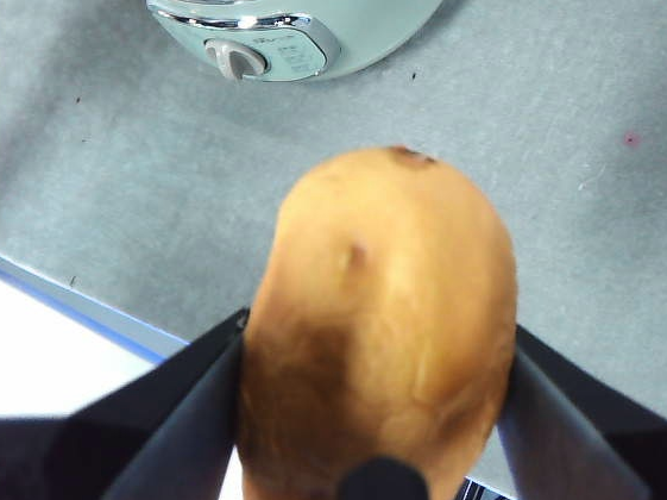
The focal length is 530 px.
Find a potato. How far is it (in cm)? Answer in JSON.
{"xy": [379, 326], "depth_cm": 8.6}
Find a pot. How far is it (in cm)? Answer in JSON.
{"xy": [344, 4], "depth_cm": 32.0}
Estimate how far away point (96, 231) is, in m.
0.462
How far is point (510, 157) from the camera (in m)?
0.388
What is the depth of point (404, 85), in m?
0.414
